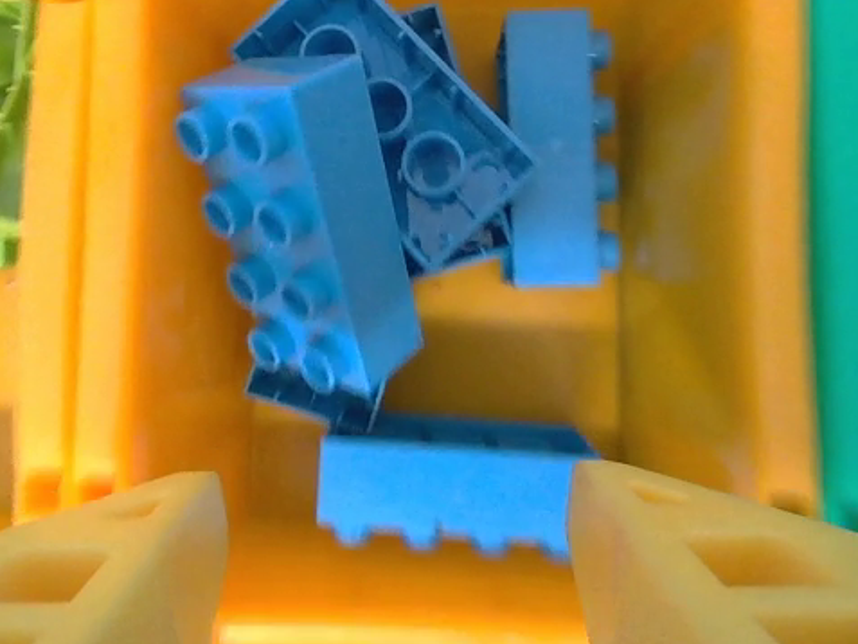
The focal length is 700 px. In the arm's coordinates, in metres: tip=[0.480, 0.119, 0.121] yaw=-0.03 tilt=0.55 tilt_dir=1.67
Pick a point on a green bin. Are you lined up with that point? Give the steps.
Green bin: pixel (824, 164)
Spot straight below the gripper: (418, 413)
Gap right in the picture ≈ 0.068 m
Gap up in the picture ≈ 0.047 m
Picture right, in the arm's axes = (cos(yaw), sin(yaw)) = (cos(-0.03), sin(-0.03)) = (1.000, -0.030)
Picture up, in the arm's axes = (-sin(yaw), cos(yaw)) = (0.030, 1.000)
Move = gap right × picture right + gap up × picture up = 0.068 × (1.000, -0.030) + 0.047 × (0.030, 1.000) = (0.069, 0.045) m
Target = tip + move = (0.480, 0.119) + (0.069, 0.045) = (0.549, 0.164) m
Distance to move = √(0.069² + 0.045²) = 0.082 m
Lined up (within 0.02 m)? 0.082 ≥ 0.02, so no
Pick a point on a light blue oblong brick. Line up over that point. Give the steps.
Light blue oblong brick: pixel (446, 484)
Spot straight below the gripper: (418, 413)
Gap right in the picture ≈ 0.006 m
Gap up in the picture ≈ -0.013 m
Picture right, in the arm's axes = (cos(yaw), sin(yaw)) = (cos(-0.03), sin(-0.03)) = (1.000, -0.030)
Picture up, in the arm's axes = (-sin(yaw), cos(yaw)) = (0.030, 1.000)
Move = gap right × picture right + gap up × picture up = 0.006 × (1.000, -0.030) + (-0.013) × (0.030, 1.000) = (0.006, -0.013) m
Target = tip + move = (0.480, 0.119) + (0.006, -0.013) = (0.486, 0.106) m
Distance to move = √(0.006² + (-0.013)²) = 0.014 m
Lined up already (within 0.02 m)? 0.014 < 0.02, so yes
